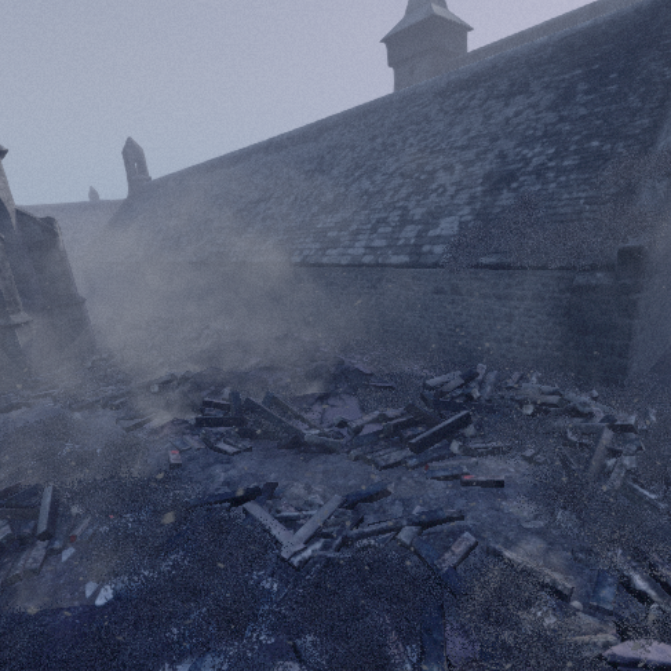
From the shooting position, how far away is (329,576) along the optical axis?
5.10 metres

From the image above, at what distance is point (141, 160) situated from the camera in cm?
4234

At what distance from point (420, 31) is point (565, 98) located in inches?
853

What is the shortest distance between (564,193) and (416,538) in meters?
9.39

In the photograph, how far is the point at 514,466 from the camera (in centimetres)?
753

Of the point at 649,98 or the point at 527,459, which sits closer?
the point at 527,459

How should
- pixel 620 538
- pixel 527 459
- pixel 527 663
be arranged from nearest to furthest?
pixel 527 663 < pixel 620 538 < pixel 527 459

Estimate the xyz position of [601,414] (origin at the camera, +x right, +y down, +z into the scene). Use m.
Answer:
(4.90, 1.48, 8.26)

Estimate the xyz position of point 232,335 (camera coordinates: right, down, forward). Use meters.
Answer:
(-4.16, 0.05, 17.55)

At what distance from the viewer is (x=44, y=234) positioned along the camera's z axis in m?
16.0

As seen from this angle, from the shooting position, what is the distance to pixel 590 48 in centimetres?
1383

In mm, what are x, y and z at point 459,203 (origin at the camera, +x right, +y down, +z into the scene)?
(3602, -3811, 13472)

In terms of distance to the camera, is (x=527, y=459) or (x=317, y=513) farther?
(x=527, y=459)

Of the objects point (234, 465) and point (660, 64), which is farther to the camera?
point (660, 64)

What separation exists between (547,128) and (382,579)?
1283cm

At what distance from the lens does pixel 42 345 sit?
15821 millimetres

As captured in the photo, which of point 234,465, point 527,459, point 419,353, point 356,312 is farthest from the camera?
point 356,312

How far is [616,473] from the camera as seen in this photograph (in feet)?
21.6

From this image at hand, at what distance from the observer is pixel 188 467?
8.45 m

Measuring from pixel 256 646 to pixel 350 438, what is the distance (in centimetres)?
456

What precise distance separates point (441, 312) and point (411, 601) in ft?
30.8

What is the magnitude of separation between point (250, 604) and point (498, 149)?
13673 mm

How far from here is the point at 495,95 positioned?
15.4 meters
